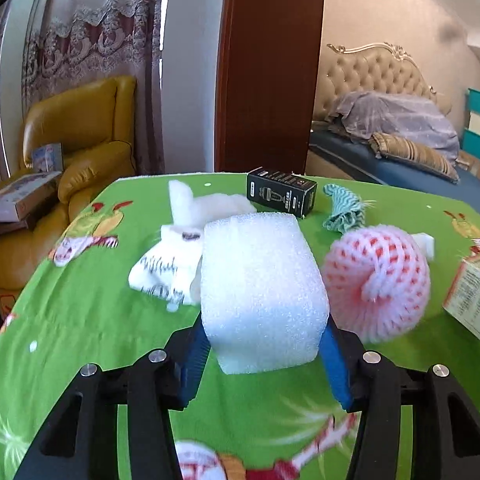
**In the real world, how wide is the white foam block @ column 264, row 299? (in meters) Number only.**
0.05

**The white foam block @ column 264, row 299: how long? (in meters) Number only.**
0.08

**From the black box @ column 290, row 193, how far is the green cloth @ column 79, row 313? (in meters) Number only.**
0.26

